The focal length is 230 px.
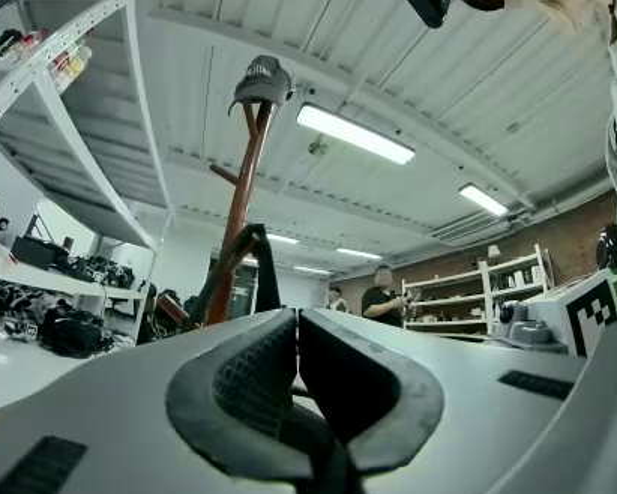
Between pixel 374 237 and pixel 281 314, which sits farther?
pixel 374 237

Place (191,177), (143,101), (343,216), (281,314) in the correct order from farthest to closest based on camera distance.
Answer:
(343,216) → (191,177) → (143,101) → (281,314)

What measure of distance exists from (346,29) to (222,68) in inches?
43.11

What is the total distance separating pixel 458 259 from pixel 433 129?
3.562 metres

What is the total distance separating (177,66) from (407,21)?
6.480 ft

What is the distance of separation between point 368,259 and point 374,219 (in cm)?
162.9

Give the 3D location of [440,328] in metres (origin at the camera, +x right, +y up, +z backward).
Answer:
(2.780, -1.800, -4.512)

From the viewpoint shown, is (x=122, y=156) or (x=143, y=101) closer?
(x=143, y=101)

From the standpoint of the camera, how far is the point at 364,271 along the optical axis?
5322mm

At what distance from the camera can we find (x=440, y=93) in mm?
1601

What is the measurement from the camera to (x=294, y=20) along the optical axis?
1.112 meters

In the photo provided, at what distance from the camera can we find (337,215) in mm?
4015

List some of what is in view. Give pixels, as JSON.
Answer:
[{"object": "strap", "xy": [239, 262]}]

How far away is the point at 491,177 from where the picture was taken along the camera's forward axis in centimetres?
244.0

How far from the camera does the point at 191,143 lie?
250.2 cm

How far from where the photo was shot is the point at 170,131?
227.6cm

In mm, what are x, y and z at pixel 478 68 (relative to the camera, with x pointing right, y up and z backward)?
(1470, 1405, -1281)

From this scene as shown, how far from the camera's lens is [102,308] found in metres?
1.736
